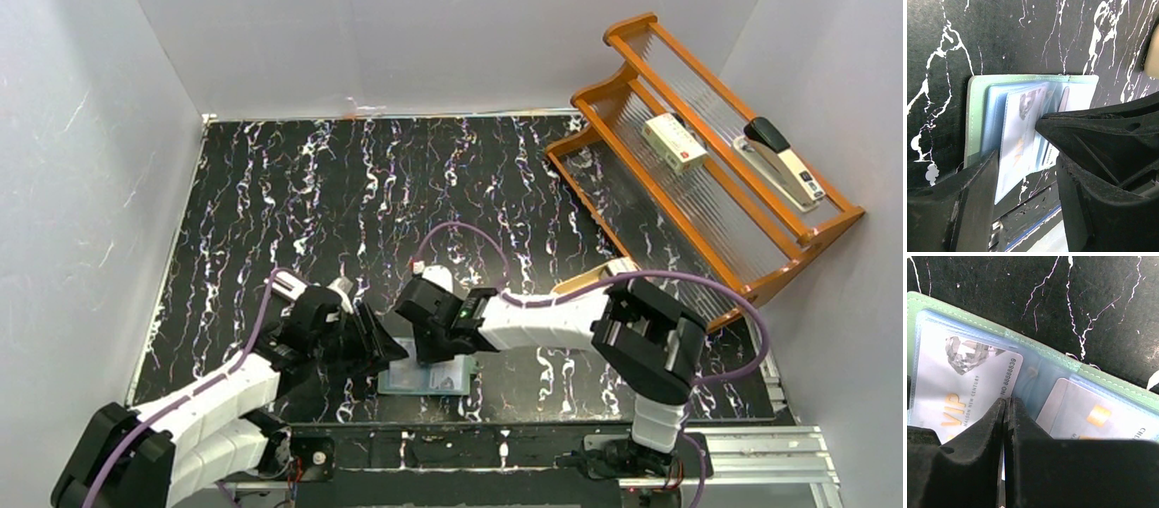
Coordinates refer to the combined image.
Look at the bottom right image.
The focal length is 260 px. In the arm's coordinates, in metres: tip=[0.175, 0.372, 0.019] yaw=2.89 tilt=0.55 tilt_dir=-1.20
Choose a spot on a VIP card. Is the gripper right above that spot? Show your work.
VIP card: pixel (955, 386)
Going straight down, the gripper lands at: (1009, 398)
Offset right in the image ≈ -0.029 m
Offset up in the image ≈ 0.008 m
Image right, in the arm's axes = (cos(yaw), sin(yaw)) = (cos(2.89), sin(2.89)) = (-0.969, 0.249)
Image up, in the arm's axes = (-sin(yaw), cos(yaw)) = (-0.249, -0.969)
Move = offset right × image right + offset up × image up = -0.029 × (-0.969, 0.249) + 0.008 × (-0.249, -0.969) = (0.026, -0.015) m
Goal = tip + move = (0.175, 0.372) + (0.026, -0.015) = (0.201, 0.357) m
Length of the move = √(0.026² + (-0.015)²) = 0.030 m
Lined up (within 0.02 m)? 0.030 ≥ 0.02, so no
